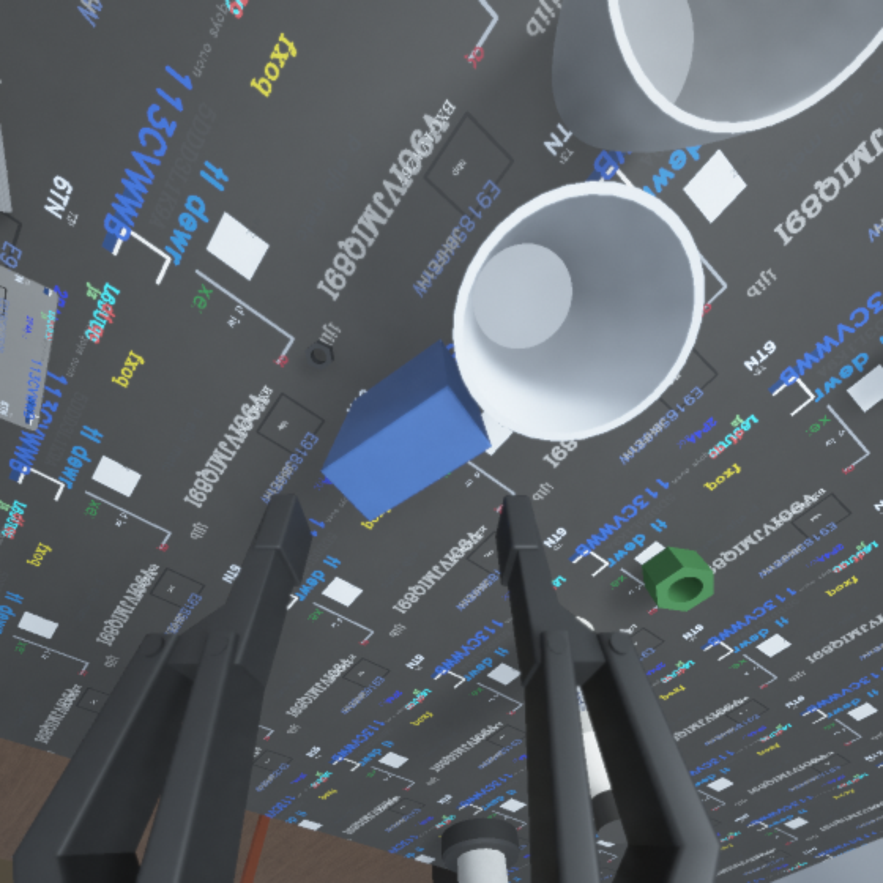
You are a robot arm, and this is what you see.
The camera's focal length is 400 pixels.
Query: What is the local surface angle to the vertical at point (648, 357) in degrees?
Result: 8
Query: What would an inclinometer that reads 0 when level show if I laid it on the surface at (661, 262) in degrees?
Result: 82
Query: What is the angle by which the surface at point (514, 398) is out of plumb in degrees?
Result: 8
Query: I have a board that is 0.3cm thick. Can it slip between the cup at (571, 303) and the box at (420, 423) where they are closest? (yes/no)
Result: Yes
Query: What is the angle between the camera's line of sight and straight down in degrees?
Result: 26
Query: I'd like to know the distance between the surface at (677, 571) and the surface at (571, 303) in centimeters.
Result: 19.3
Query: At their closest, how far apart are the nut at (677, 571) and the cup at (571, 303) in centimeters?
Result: 17.3
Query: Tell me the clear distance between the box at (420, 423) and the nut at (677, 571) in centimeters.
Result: 18.9
